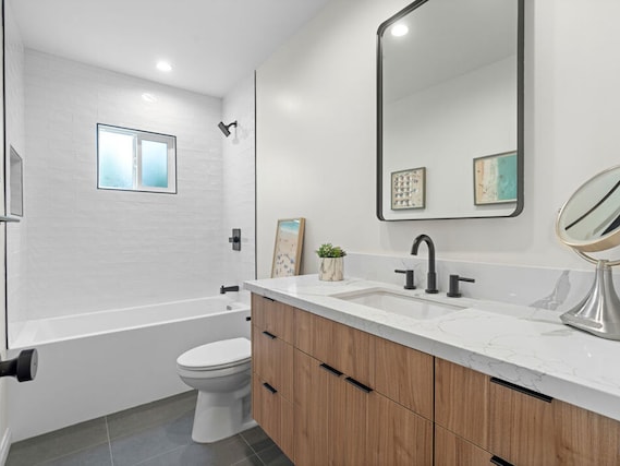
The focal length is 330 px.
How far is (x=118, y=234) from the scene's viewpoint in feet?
10.5

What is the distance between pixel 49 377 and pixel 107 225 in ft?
4.63

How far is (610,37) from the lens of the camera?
3.28 feet

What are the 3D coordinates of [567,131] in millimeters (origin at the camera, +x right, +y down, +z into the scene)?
(879, -346, 1089)

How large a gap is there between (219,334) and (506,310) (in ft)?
7.51

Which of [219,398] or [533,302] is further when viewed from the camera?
[219,398]

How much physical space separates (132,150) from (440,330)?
11.4 ft

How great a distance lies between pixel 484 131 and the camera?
4.34ft

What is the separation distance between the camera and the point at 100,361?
2.33 m

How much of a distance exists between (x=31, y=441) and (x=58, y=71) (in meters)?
2.80

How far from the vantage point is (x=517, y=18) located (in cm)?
120

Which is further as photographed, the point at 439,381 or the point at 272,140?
the point at 272,140

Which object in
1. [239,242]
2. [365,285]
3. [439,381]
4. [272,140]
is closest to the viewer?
[439,381]

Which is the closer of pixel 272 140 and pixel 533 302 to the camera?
pixel 533 302

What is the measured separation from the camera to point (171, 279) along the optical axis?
3.47 metres

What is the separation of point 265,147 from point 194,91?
4.35 ft

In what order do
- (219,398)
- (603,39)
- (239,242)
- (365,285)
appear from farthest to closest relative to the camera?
(239,242), (219,398), (365,285), (603,39)

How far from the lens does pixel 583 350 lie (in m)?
0.72

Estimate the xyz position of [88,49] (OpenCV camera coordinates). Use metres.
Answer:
(-1.79, -1.49, 2.77)

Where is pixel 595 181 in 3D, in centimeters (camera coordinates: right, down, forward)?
(83, -15, 92)

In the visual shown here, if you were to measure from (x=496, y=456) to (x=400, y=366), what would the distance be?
29 centimetres

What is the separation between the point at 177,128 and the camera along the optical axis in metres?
3.49

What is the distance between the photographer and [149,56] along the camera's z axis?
2828 millimetres
